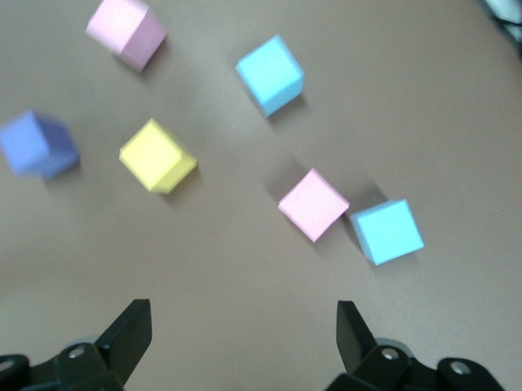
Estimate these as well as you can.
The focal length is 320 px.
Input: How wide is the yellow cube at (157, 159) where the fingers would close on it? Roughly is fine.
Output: 3 in
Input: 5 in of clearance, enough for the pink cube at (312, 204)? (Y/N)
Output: Y
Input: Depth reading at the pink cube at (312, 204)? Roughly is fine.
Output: 15 in
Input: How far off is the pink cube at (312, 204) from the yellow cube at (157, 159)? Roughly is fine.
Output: 8 in
